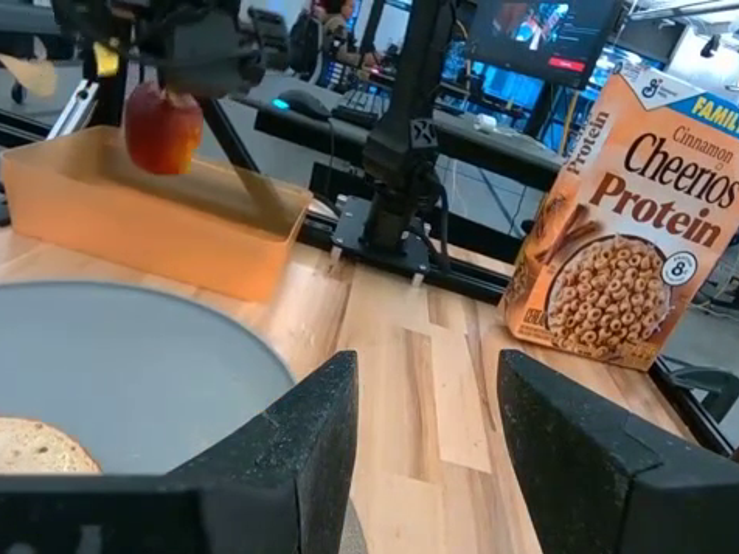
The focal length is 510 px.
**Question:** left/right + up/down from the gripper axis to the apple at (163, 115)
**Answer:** 216 mm to the left; 38 mm up

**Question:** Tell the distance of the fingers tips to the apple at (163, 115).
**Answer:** 450 mm

